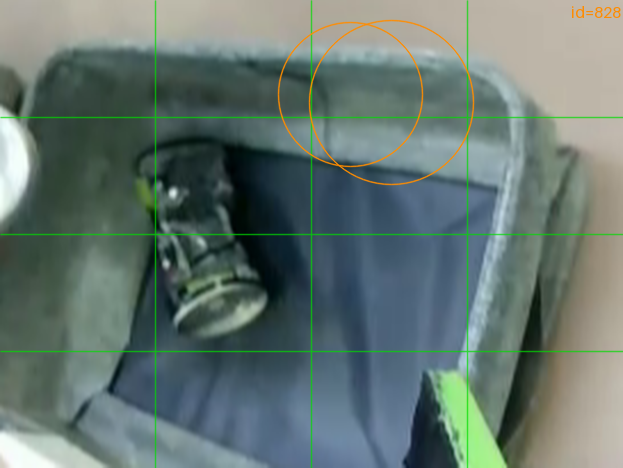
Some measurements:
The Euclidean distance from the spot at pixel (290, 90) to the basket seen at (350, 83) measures 1.5 inches.
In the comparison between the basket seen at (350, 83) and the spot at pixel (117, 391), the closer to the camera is the basket seen at (350, 83).
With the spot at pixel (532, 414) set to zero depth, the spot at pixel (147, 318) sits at 4.0 inches.
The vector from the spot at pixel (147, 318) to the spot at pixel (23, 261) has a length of 3.1 inches.
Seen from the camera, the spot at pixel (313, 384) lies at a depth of 15.7 inches.
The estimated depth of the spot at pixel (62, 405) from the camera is 18.4 inches.
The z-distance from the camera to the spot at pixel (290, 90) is 15.7 inches.
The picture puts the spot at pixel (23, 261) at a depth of 17.1 inches.
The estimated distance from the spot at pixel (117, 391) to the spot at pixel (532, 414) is 9.3 inches.
